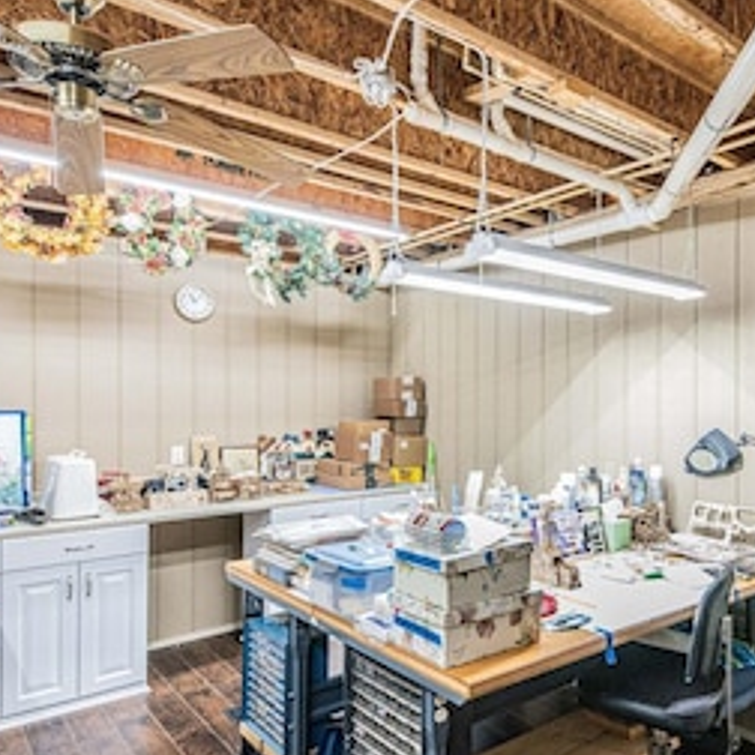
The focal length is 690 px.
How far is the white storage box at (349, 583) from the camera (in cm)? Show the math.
Endpoints: (306, 577), (393, 577)
Actual span ≈ 28.8 cm
Span in the image = 393 - 306 = 87 px
Depth = focal length × actual span / span in the image = 690 × 28.8 / 87 = 228.4 cm
